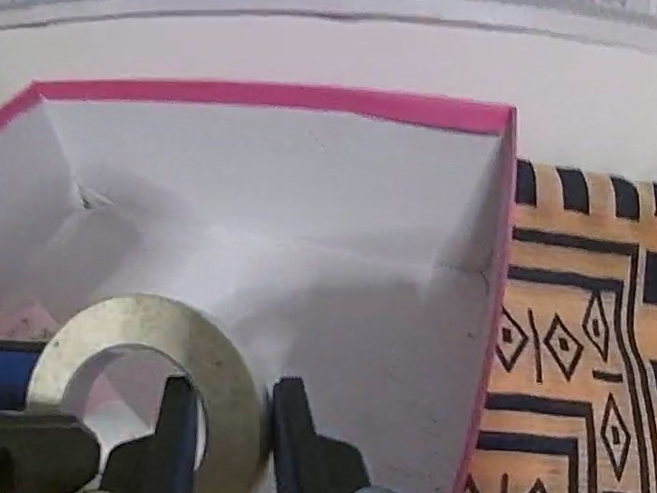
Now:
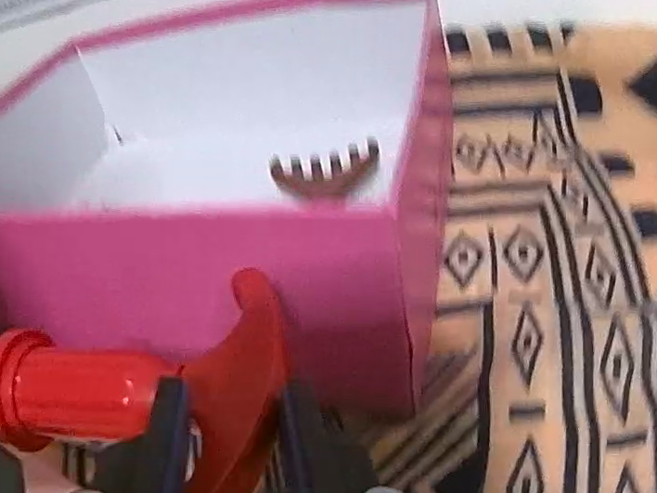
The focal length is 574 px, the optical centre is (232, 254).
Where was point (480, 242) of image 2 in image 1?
out of view
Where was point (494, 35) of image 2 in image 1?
[569, 180]
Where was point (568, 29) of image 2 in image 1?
out of view
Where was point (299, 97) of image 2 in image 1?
[306, 211]
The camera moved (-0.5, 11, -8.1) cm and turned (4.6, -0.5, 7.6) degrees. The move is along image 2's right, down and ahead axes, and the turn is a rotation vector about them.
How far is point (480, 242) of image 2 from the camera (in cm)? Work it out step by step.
In image 1: out of view, so can't triangulate
Depth ≈ 28.2 cm
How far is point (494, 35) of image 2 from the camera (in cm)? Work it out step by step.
In image 1: (569, 180)
Lens distortion: too large to triangulate
Depth ≈ 34.3 cm
